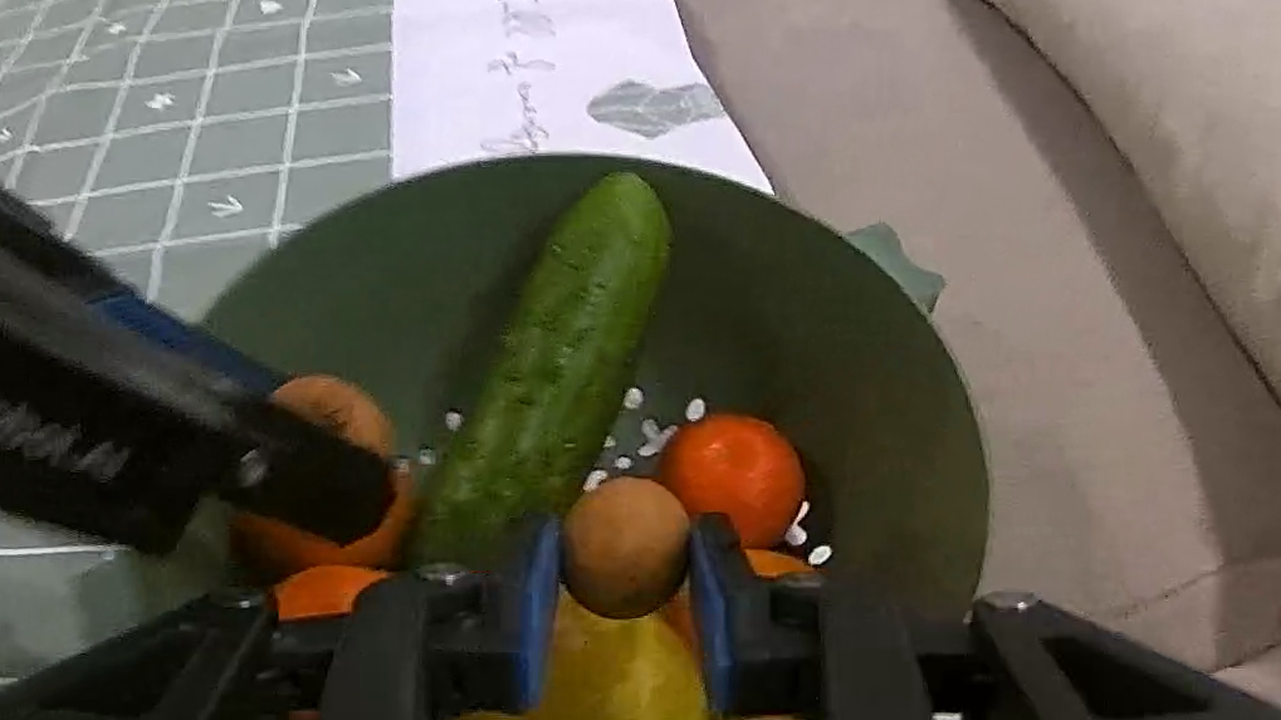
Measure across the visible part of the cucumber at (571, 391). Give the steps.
True span ≈ 3.4 cm
Opposite edges: (497, 356), (618, 414)
Apparent span = √((618 − 497)² + (414 − 356)²) = 134 px
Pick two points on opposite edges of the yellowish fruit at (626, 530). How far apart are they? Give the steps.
True span ≈ 2.1 cm
Opposite edges: (626, 478), (626, 618)
Apparent span = 618 − 478 = 140 px
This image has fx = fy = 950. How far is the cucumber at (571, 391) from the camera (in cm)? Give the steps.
Distance = focal length × true span ÷ apparent span = 950 × 3.4 ÷ 134 = 24.1 cm
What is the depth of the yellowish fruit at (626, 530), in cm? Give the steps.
Distance = focal length × true span ÷ apparent span = 950 × 2.1 ÷ 140 = 14.2 cm
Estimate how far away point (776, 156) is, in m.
0.40
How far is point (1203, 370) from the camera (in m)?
0.32
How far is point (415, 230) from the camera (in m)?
0.26
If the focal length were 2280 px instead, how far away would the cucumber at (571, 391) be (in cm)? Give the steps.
Distance = focal length × true span ÷ apparent span = 2280 × 3.4 ÷ 134 = 57.9 cm
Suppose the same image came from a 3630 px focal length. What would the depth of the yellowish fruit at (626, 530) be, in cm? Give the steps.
Distance = focal length × true span ÷ apparent span = 3630 × 2.1 ÷ 140 = 54.5 cm
